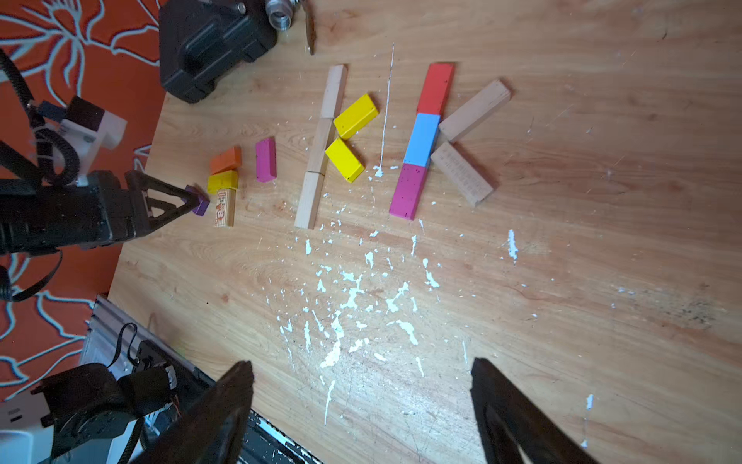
1. Judging by the camera view, is the red block at (439,78) farther away than 0.4 meters from the gripper's fingertips, straight-line? Answer yes or no.
no
2. Along the image's horizontal axis, which side of the jaws does the blue block at (426,121) fall on?
right
3. Relative to the photo, should the pale wood block at (472,186) be pushed down or up so it arrives at the red block at (439,78)?
up
4. For avoiding the pale wood block at (472,186), which lateral direction is correct for the gripper?
left
5. If the gripper were moved to the right, would it end up farther from the magenta block at (410,182)? Answer yes or no.
no
